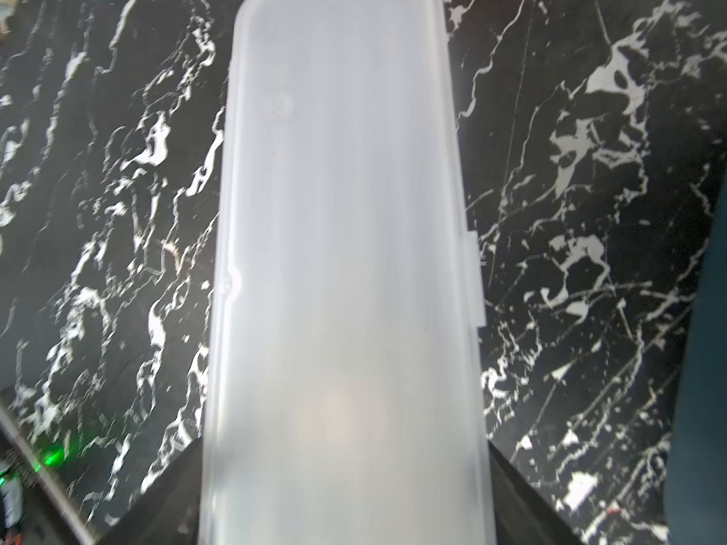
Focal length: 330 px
**Is the frosted pencil case located at [341, 277] farther from the camera than the point at [621, 59], or is it the other way around?**
point at [621, 59]

**the point at [489, 315] vs the point at [290, 181], which is further away**
point at [489, 315]

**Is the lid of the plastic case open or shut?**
The lid of the plastic case is shut.

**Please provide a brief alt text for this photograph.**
A long, translucent white plastic case is seen from above against a black surface with white marble-like veining.

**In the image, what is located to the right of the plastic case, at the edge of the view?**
A dark blue-green object is partly visible to the right of the case.

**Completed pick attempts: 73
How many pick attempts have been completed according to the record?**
73 pick attempts

**How big is the depth gap between the point at [533, 116] and the point at [374, 175] (inches)? Number only.**
3.4

